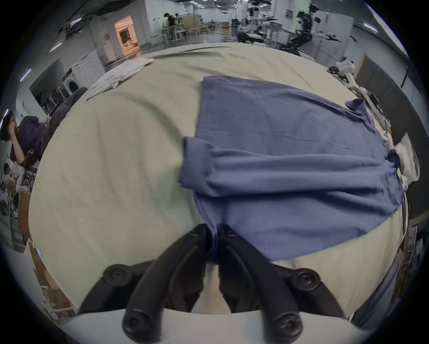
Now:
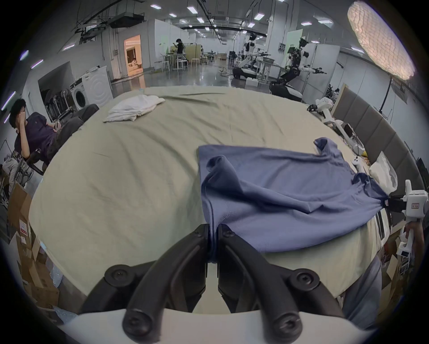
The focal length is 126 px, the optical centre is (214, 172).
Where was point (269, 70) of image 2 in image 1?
[277, 35]
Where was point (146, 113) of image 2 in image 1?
[130, 76]
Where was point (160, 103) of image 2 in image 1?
[149, 63]
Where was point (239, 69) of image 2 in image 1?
[244, 34]
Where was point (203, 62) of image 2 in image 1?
[204, 31]
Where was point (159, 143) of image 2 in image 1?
[139, 103]
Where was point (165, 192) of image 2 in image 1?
[137, 171]
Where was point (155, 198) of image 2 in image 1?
[122, 183]
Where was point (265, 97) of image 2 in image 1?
[280, 52]
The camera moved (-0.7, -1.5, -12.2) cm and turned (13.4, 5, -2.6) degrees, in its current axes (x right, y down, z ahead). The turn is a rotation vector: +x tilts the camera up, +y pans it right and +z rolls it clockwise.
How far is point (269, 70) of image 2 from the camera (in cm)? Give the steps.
In image 1: (277, 35)
Lens distortion: too large to triangulate
Estimated depth ≈ 278.0 cm
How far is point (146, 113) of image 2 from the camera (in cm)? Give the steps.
In image 1: (130, 76)
Lens distortion: too large to triangulate
Estimated depth ≈ 46.0 cm
